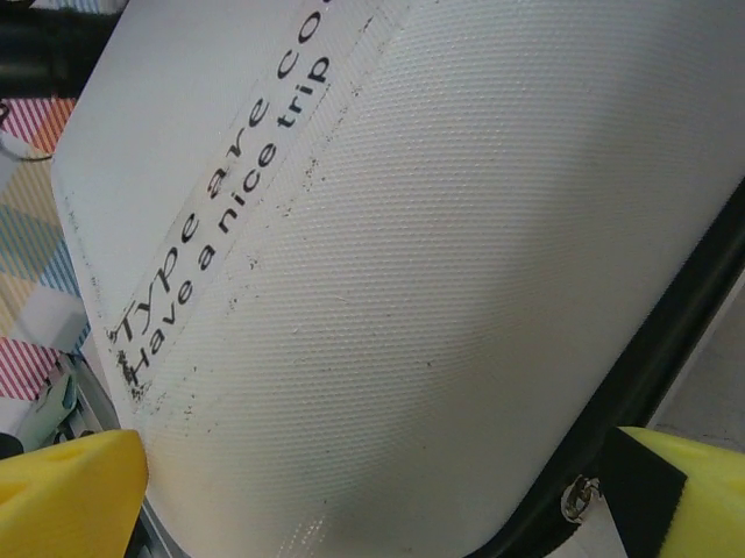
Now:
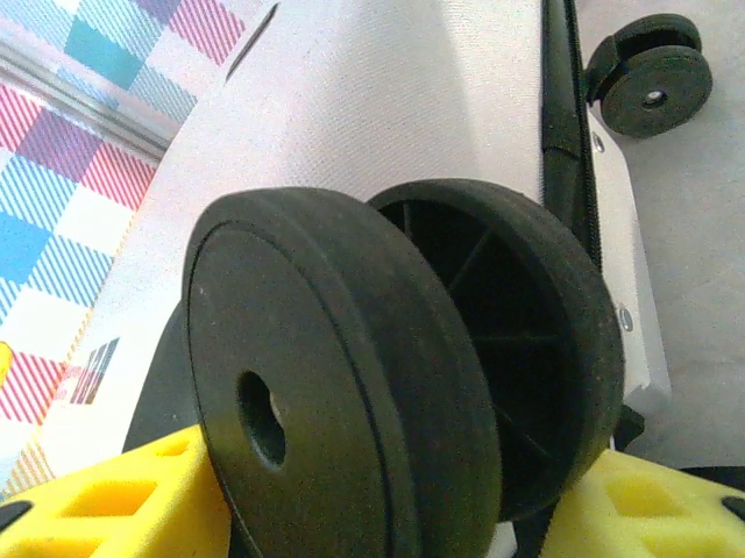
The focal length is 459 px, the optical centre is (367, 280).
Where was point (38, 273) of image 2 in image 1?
out of view
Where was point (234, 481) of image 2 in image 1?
on the gripper
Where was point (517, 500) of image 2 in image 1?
on the gripper
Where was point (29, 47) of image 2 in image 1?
out of view
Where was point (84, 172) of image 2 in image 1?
out of view
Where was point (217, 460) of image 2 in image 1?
on the gripper
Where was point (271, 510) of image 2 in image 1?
moved
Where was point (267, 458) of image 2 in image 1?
moved
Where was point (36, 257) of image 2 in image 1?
out of view
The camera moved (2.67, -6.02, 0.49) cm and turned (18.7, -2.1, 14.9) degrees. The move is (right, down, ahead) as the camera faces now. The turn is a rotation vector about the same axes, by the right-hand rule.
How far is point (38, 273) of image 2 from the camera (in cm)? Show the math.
Match in image 1: out of view, so can't triangulate
Estimated depth ≈ 65.4 cm
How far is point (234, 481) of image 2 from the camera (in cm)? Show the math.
Match in image 1: it moves with the camera, so can't triangulate
Estimated depth ≈ 7.3 cm
